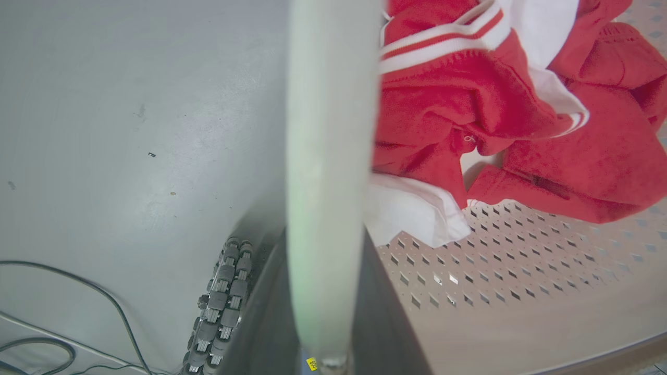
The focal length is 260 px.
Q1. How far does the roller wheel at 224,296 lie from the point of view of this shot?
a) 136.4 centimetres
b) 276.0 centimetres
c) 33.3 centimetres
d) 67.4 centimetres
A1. c

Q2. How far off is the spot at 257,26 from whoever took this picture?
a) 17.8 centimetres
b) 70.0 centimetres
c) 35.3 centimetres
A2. c

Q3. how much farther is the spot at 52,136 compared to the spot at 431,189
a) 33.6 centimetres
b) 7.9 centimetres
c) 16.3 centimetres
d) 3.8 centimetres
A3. c

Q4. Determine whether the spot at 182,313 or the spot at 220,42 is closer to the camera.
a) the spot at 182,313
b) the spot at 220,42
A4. b

